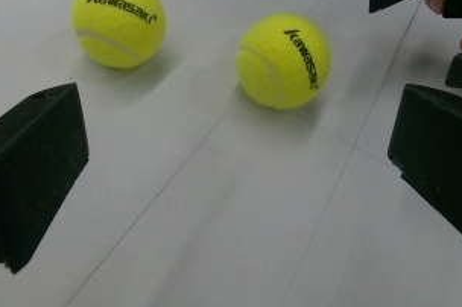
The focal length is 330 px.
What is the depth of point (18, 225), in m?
0.07
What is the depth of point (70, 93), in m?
0.09
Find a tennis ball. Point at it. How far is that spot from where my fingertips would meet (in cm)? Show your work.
Where the fingertips would meet: pixel (231, 111), depth: about 10.8 cm
Tennis ball: pixel (117, 8), depth: about 21.3 cm
Ahead = object depth - fingertip depth = 21.3 - 10.8 = 10.5 cm
Right of the fingertips: about -6.9 cm
Down from the fingertips: about -7.2 cm
Distance = sqrt(ahead^2 + right^2 + down^2) = sqrt(10.5^2 + (-6.9)^2 + (-7.2)^2) = 14.5 cm
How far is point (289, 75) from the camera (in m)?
0.21
